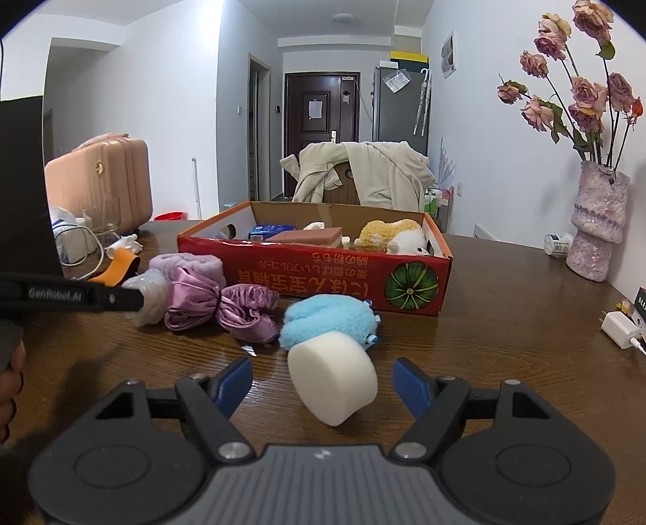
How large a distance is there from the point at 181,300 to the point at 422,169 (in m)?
1.000

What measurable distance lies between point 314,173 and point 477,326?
936 millimetres

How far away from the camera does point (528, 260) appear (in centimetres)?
51.1

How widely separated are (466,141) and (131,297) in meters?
1.865

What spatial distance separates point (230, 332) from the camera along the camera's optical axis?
262mm

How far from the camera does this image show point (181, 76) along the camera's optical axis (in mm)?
2097

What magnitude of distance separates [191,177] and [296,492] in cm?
308.6

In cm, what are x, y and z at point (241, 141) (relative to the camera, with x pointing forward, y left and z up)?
(298.4, 93.9, 168.6)

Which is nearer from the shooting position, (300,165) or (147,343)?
(147,343)

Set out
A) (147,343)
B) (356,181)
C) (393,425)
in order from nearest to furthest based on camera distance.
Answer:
(393,425) → (147,343) → (356,181)

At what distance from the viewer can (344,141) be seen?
4225 mm

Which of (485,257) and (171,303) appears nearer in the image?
(171,303)

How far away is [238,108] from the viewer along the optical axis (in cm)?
272.7

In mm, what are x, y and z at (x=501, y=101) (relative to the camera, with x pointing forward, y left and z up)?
(952, -774, 833)

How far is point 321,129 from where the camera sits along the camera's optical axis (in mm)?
4183

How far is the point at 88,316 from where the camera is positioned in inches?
11.76

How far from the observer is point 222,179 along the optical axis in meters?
2.704

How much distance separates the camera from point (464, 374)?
24.1 cm

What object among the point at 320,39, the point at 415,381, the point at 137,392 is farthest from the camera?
the point at 320,39

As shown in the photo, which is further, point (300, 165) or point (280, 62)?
point (280, 62)

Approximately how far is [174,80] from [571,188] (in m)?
3.183

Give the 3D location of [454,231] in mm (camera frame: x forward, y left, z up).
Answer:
(1778, -831, 386)

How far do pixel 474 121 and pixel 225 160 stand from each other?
231.4cm
